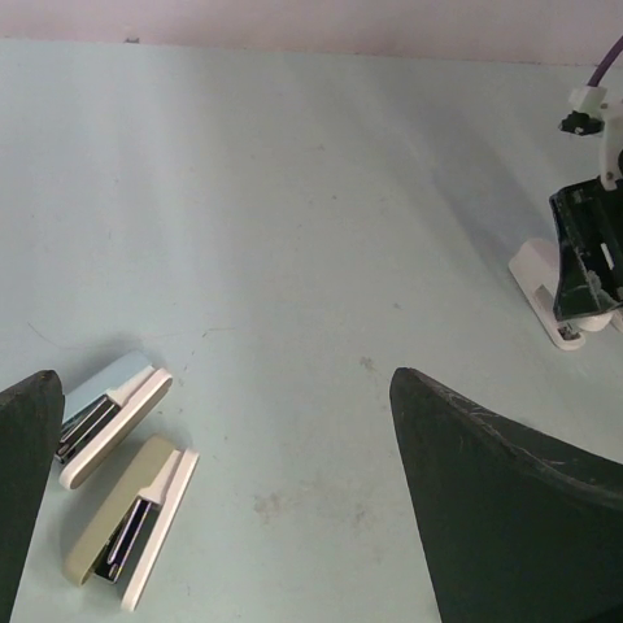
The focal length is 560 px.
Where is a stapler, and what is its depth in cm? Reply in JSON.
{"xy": [148, 492], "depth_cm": 35.8}
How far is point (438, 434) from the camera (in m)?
0.114
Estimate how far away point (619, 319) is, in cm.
53.3
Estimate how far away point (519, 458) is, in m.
0.085
